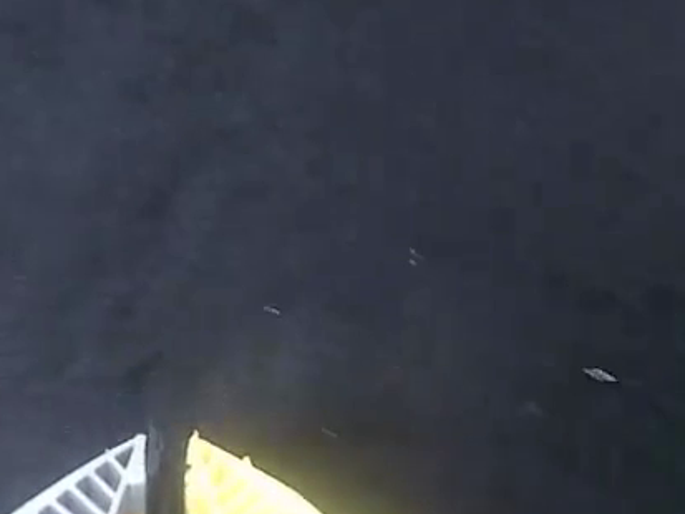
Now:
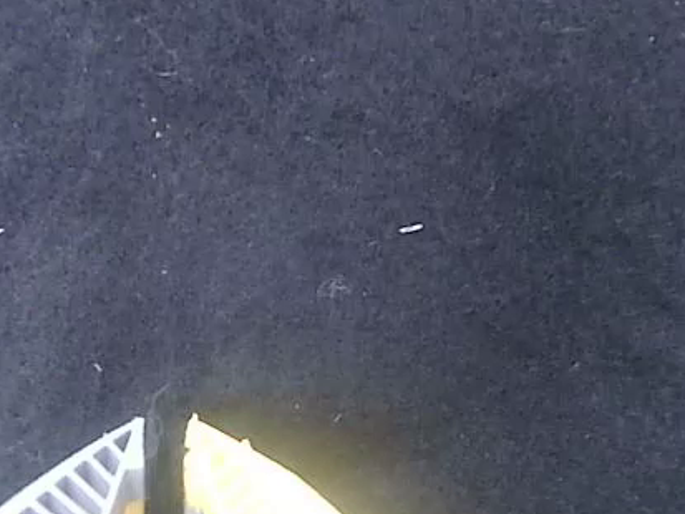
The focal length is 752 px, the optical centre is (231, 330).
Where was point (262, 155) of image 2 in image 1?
[482, 287]
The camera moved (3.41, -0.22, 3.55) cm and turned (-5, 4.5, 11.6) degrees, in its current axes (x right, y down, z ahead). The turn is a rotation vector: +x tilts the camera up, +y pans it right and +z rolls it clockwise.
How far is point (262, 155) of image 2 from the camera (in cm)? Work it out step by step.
In image 1: (482, 287)
Lens distortion: small
With the camera's turn undone = (482, 287) rotated by (5, -4.5, -11.6) degrees = (401, 179)
Parallax in x = 401 - 262 = 139 px
Pixels from centre = 401 - 231 = 170 px
Depth = (focal length × move right - pixels from centre × move ahead) / parallax = (752 × 3.41 - 170 × 3.55) / 139 = (2564.32 - 603.5) / 139 = 1960.82 / 139 = 14.1 cm
